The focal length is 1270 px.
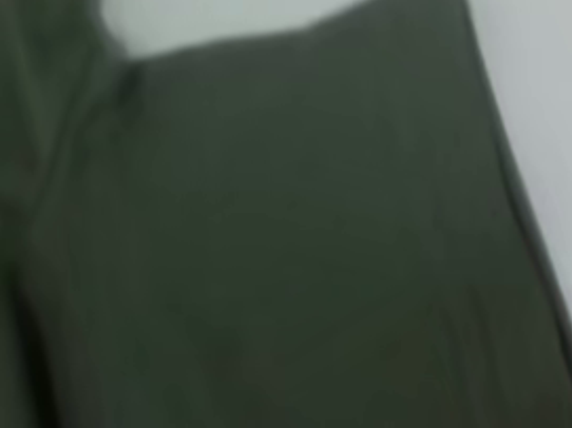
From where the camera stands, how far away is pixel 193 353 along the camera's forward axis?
28.1 centimetres

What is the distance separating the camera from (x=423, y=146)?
0.275 metres

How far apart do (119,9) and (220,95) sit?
0.134 ft

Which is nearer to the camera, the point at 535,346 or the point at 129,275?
the point at 535,346

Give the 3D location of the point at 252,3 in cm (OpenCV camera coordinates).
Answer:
(-0.8, -5.0, 30.4)

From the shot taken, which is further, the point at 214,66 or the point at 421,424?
the point at 214,66

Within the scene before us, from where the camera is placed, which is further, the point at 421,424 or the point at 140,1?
the point at 140,1

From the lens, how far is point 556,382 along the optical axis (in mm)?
248

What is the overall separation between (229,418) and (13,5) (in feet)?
0.395

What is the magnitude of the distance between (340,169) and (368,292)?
0.095 ft

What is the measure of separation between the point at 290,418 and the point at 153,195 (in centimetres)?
6.5

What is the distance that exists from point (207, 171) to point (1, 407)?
0.073m

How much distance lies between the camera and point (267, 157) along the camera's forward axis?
29.0 centimetres

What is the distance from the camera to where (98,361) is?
0.287 m

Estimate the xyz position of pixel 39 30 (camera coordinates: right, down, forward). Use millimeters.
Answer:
(-62, -46, 318)

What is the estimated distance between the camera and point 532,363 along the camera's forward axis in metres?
0.251

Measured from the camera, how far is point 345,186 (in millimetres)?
279

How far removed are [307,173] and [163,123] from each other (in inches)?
1.61

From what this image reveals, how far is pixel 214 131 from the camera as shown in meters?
0.298

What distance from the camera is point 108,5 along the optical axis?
32.2cm

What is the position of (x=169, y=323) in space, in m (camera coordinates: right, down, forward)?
(-0.026, 0.025, 0.285)
